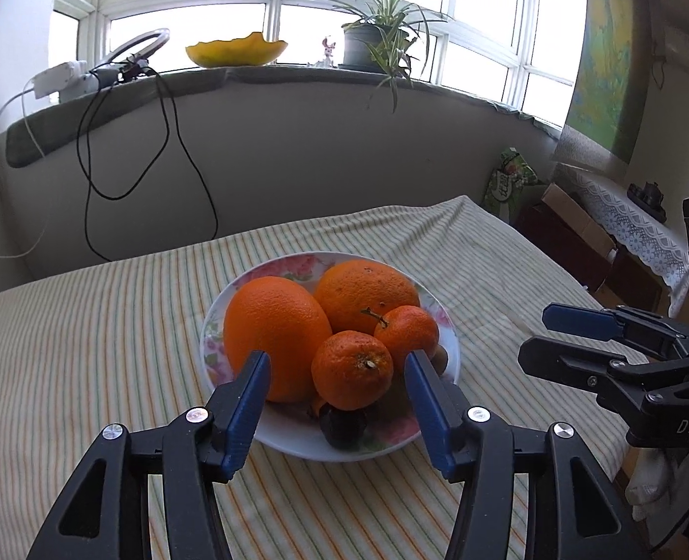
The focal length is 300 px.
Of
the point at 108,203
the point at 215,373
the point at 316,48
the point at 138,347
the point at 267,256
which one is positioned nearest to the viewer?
the point at 215,373

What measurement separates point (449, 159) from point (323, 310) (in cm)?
65.1

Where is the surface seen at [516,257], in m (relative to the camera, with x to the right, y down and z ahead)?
(0.228, -0.030, 0.354)

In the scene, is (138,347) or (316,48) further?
(316,48)

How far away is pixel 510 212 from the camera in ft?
2.484

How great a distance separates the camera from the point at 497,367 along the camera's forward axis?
220 mm

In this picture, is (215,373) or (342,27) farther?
(342,27)

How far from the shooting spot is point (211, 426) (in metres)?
0.071

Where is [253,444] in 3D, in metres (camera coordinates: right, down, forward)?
(-0.055, 0.100, 0.159)

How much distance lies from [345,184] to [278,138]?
174 millimetres

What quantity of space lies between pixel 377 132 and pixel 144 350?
547 mm

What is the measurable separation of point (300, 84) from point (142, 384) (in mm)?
484

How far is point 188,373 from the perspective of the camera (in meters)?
0.191

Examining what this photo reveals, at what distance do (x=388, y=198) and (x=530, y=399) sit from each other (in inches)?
21.82

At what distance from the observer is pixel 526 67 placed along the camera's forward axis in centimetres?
135.1

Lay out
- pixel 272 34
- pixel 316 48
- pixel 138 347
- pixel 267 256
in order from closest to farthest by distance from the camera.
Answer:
1. pixel 138 347
2. pixel 267 256
3. pixel 272 34
4. pixel 316 48

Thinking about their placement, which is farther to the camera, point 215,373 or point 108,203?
point 108,203

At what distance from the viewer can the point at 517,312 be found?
27.7 centimetres

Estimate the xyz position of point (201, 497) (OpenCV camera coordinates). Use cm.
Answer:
(-3.0, 4.6, 4.6)

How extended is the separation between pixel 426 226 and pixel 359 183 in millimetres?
271

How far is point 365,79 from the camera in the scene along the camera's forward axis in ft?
1.544

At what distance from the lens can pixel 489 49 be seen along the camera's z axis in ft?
4.074

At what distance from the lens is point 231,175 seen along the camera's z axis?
478 millimetres
